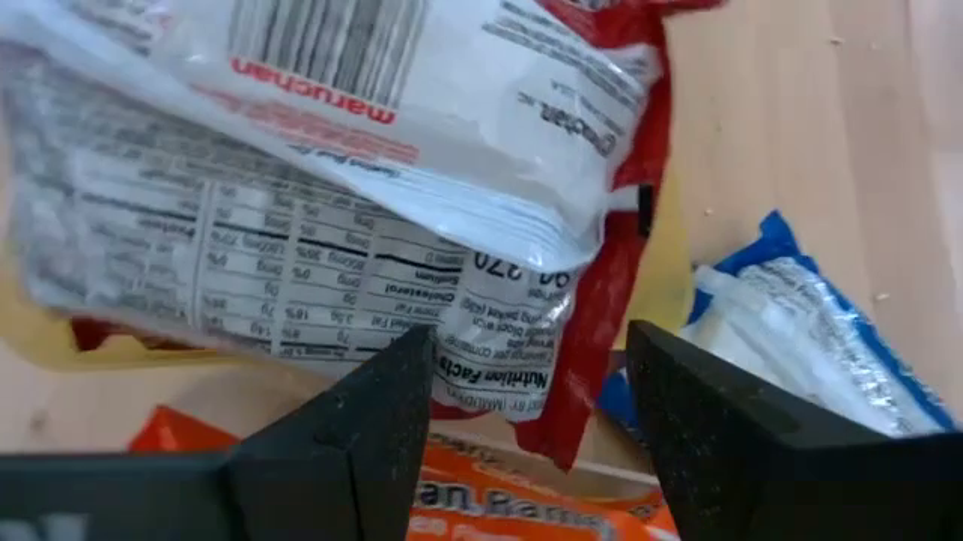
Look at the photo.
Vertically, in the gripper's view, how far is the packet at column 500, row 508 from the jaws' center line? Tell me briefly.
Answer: About 3.9 centimetres down.
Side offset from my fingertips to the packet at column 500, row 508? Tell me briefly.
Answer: From here, 0.6 centimetres to the left.
